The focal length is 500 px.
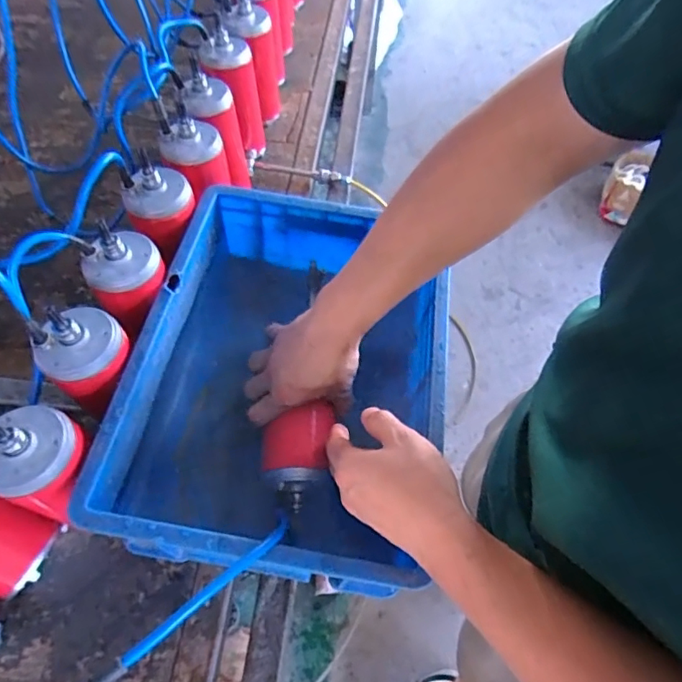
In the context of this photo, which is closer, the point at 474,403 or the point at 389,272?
the point at 389,272

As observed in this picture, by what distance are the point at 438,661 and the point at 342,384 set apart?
37.80 inches

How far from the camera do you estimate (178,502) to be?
0.489 meters

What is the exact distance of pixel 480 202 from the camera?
1.326 ft

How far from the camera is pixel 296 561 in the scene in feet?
1.276

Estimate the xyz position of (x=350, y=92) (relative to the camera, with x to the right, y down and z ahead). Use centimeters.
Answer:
(1.7, -47.3, 94.6)

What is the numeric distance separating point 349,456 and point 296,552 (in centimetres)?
8.8

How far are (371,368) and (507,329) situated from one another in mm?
1117

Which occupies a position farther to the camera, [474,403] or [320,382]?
[474,403]

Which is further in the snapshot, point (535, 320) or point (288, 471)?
point (535, 320)

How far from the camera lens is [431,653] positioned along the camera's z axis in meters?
1.146

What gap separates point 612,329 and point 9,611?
586 mm

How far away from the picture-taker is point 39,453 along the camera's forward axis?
0.395 metres

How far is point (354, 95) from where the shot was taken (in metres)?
0.938

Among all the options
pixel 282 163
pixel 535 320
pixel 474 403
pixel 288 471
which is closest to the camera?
pixel 288 471

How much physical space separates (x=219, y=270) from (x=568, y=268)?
1433mm

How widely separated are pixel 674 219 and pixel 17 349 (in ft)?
2.279

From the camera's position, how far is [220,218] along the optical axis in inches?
24.11

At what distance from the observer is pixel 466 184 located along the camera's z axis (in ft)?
1.292

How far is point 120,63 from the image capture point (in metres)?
0.639

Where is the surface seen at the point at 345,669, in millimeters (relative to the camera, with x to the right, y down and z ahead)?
(10, 738, 1116)

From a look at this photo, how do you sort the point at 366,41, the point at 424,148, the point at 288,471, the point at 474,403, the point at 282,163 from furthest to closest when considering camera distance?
the point at 424,148, the point at 474,403, the point at 366,41, the point at 282,163, the point at 288,471

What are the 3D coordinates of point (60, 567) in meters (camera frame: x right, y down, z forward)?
(-0.287, 0.232, 0.508)
